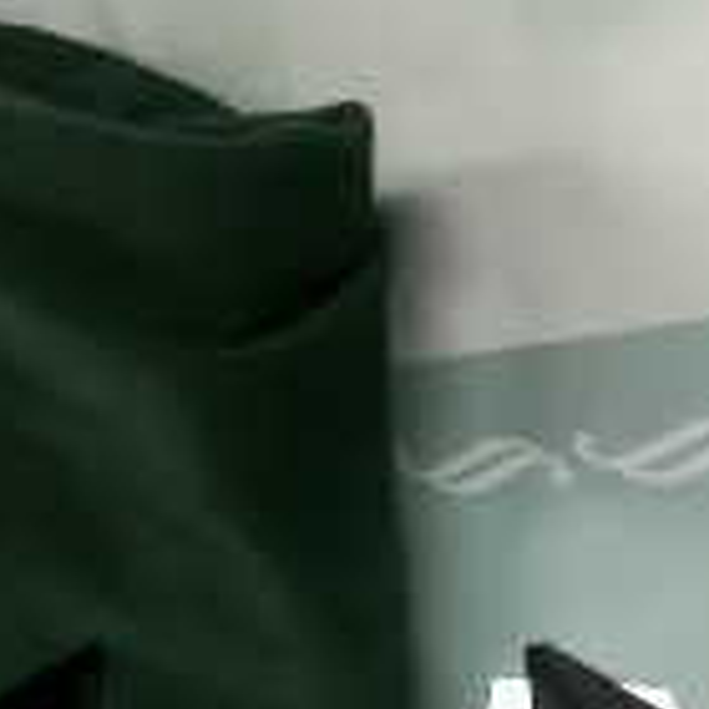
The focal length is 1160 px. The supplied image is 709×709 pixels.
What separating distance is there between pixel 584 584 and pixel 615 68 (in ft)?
0.276

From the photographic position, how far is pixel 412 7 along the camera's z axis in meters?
0.178

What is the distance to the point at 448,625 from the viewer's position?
0.221m

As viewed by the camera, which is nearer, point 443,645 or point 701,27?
point 701,27

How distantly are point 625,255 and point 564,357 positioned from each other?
2.1cm

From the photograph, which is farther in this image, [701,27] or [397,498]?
[397,498]

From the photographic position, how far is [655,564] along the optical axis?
185mm

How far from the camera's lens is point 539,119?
17.2 centimetres

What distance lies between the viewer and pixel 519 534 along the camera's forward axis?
0.662ft

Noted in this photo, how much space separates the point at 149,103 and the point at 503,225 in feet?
0.230

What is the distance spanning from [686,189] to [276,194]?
63mm

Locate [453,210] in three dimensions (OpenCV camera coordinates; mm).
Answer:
(15, -22, 185)

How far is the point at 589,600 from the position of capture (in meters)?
0.195

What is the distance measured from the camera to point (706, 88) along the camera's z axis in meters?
0.157

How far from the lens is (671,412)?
177 mm

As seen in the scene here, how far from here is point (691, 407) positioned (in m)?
0.174

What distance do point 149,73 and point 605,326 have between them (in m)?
0.094

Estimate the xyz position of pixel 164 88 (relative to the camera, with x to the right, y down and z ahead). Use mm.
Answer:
(-34, -47, 209)

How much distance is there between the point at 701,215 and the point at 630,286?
0.015m

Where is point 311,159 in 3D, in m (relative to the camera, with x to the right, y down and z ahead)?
(-0.007, -0.031, 0.187)
